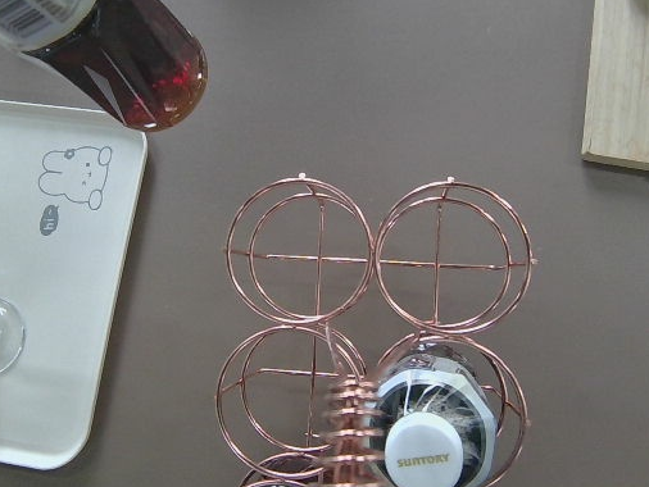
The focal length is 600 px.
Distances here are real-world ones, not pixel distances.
distance between pixel column 237, row 294 and pixel column 289, row 112:
169 mm
lens-to-pixel column 237, row 294 distance:
500 mm
pixel column 412, row 123 z-depth:
527 mm
